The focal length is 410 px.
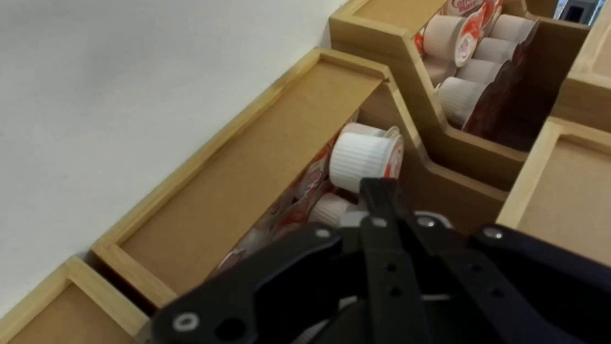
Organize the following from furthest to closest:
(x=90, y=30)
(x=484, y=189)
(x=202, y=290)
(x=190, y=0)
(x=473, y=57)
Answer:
(x=473, y=57) > (x=484, y=189) > (x=190, y=0) > (x=90, y=30) > (x=202, y=290)

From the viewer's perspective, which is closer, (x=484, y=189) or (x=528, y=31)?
(x=484, y=189)

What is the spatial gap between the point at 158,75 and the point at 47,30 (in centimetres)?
4.3

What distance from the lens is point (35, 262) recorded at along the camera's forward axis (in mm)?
148

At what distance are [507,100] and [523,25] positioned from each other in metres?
0.059

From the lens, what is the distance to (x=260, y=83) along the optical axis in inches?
8.28

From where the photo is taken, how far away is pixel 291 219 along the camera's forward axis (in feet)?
0.728

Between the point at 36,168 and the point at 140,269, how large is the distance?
0.050 meters

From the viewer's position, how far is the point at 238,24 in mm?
183

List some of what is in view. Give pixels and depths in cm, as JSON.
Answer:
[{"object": "bin", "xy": [256, 178], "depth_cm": 18.2}]

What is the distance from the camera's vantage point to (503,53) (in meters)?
0.287

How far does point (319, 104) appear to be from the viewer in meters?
0.210

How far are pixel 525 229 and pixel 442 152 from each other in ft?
0.362

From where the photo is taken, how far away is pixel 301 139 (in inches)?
7.67

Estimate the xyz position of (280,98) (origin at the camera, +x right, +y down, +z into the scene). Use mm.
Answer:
(-13, -40, 216)

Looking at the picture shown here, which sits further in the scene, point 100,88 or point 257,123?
point 257,123

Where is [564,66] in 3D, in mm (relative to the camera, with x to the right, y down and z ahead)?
(209, -85, 327)

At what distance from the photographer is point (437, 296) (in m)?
0.100
